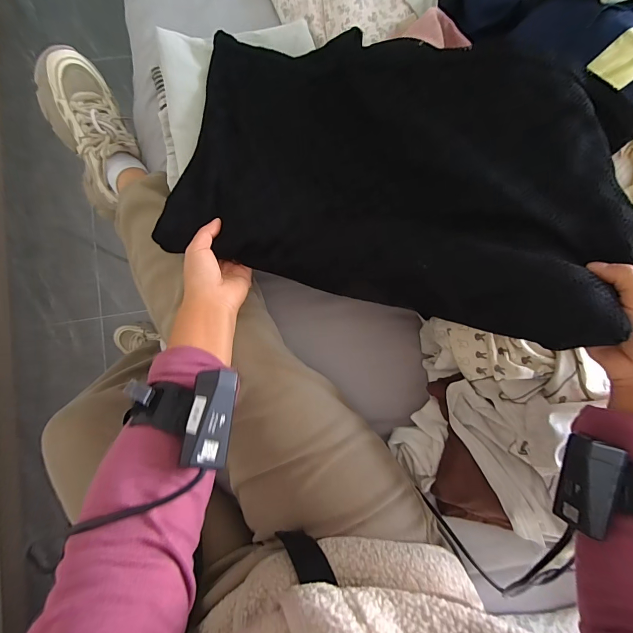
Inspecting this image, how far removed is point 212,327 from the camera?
0.311 meters

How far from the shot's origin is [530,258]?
292 millimetres

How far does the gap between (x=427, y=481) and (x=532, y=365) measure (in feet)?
0.655

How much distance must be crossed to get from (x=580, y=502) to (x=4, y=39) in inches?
63.69

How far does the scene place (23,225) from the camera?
2.911 ft

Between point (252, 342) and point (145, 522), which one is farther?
point (252, 342)

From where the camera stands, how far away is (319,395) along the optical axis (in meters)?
0.409

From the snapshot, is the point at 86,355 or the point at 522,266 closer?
the point at 522,266

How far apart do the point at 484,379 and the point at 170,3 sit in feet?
2.238

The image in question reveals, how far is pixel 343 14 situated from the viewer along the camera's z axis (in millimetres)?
445

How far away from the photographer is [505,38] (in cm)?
35.1

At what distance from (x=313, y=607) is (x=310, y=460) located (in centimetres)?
18.0

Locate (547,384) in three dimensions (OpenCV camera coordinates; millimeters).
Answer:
(247, 71, 387)

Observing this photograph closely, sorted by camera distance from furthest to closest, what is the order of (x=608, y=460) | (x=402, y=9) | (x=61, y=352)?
1. (x=61, y=352)
2. (x=402, y=9)
3. (x=608, y=460)

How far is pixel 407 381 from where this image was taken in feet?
1.649

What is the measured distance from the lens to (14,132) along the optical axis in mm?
875

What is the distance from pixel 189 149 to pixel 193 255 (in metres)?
0.181

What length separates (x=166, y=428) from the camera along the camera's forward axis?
10.21 inches

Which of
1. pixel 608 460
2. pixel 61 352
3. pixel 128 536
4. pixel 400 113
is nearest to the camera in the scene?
pixel 128 536

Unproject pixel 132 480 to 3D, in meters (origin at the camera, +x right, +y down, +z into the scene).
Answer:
(-0.131, 0.114, 0.236)

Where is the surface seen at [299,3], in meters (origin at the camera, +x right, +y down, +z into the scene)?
(-0.027, -0.464, 0.465)

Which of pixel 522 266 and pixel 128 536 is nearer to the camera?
pixel 128 536

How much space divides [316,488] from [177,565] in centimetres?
17.4
